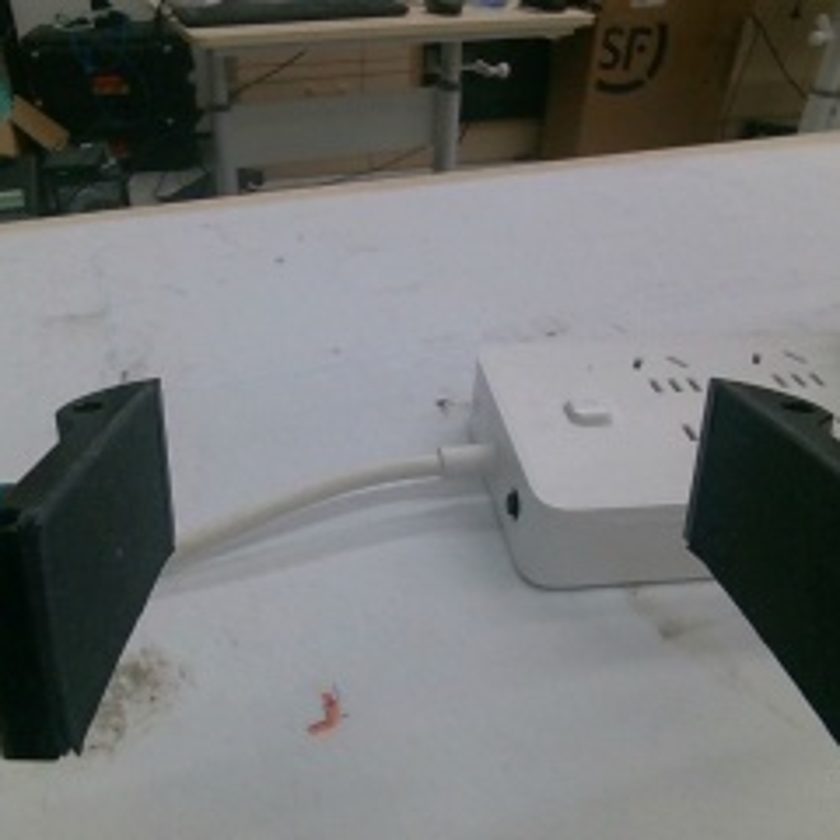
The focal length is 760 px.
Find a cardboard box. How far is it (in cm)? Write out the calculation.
Location: (638, 78)
Edges: (554, 78), (729, 78)
Span in pixels = 729 − 554 = 175 px
Physical span ≈ 59.2 cm
Depth = focal length × physical span ÷ span in pixels = 760 × 59.2 ÷ 175 = 257.1 cm
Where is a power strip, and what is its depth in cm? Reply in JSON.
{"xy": [589, 411], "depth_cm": 22.6}
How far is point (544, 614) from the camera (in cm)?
20.5
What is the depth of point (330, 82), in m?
2.346
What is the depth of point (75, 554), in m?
0.075
